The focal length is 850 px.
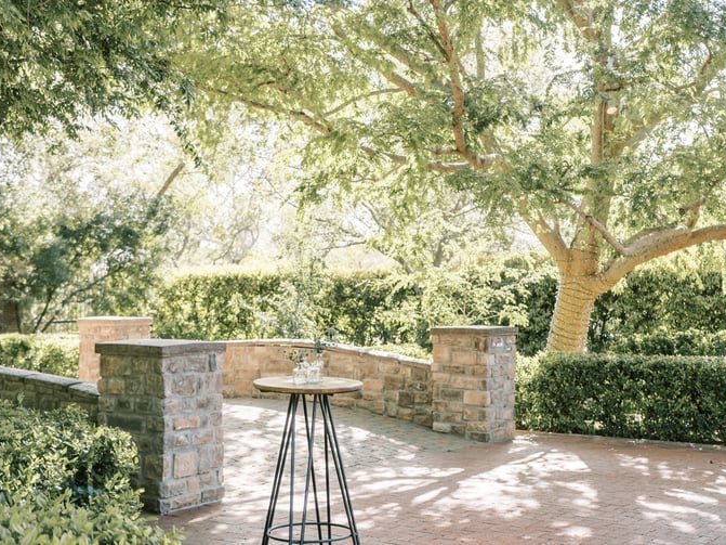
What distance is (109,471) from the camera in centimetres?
525

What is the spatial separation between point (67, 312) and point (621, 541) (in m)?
15.9

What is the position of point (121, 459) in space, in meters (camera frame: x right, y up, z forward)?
(-1.49, -1.16, 5.25)

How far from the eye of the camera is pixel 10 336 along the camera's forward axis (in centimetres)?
1484

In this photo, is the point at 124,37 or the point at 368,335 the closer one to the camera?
the point at 124,37

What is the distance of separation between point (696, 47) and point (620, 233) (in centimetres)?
339

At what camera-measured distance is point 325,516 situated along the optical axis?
6.16m

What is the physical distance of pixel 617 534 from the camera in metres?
5.70

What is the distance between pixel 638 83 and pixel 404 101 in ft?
8.53

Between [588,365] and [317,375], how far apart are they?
5160mm

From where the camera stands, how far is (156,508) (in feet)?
20.6

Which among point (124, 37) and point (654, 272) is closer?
point (124, 37)

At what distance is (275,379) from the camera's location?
5.69 m

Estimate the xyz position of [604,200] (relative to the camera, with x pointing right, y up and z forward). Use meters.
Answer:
(2.75, 0.82, 9.68)

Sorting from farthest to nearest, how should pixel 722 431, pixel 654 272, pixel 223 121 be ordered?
pixel 654 272 > pixel 223 121 > pixel 722 431

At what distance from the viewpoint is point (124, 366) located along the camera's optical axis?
21.6 ft

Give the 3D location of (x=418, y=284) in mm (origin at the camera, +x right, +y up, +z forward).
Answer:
(872, -188, 13411)

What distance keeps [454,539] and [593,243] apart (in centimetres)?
674

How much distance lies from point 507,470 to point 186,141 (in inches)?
169

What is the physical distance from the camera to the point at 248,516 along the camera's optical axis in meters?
6.22

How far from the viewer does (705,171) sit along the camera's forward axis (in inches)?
348

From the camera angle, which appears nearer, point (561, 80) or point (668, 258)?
point (561, 80)

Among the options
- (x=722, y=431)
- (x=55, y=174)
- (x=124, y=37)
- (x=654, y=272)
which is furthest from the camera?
(x=55, y=174)
